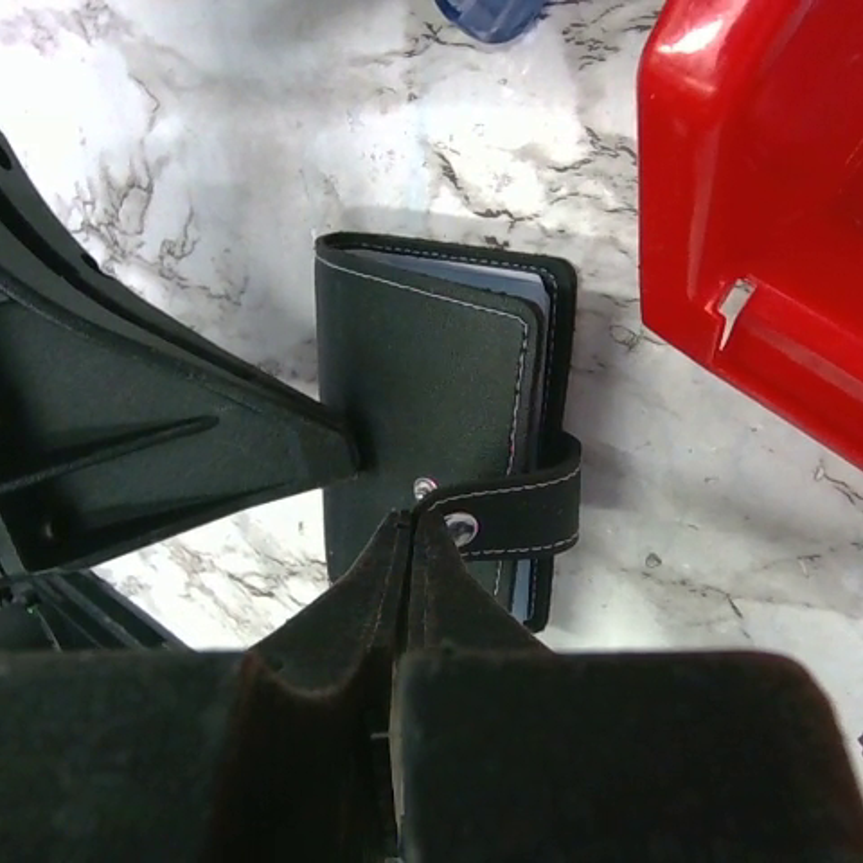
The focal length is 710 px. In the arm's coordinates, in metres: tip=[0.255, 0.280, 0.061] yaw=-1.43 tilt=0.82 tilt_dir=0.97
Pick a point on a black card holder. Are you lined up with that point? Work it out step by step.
Black card holder: at (444, 340)
Going straight down, the gripper lands at: (474, 497)
Error right in the picture ~ -0.007 m
Error up in the picture ~ 0.036 m
Picture right, in the arm's axes = (cos(yaw), sin(yaw)) = (cos(-1.43), sin(-1.43)) = (0.140, -0.990)
Picture up, in the arm's axes = (-sin(yaw), cos(yaw)) = (0.990, 0.140)
Move = error right * picture right + error up * picture up = -0.007 * (0.140, -0.990) + 0.036 * (0.990, 0.140) = (0.035, 0.012) m
Goal = tip + move = (0.255, 0.280) + (0.035, 0.012) = (0.290, 0.292) m
Length of the move = sqrt(0.035**2 + 0.012**2) = 0.037 m
Lined up (within 0.02 m)? 0.037 >= 0.02, so no
